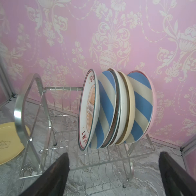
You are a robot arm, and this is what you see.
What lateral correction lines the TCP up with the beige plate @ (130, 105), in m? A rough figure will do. About 0.04 m to the right, I think.
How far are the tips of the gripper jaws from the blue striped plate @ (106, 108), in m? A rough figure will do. The fingertips are 0.17 m from the blue striped plate @ (106, 108).
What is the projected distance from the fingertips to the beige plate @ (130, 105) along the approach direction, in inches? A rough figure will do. Still 6 in.
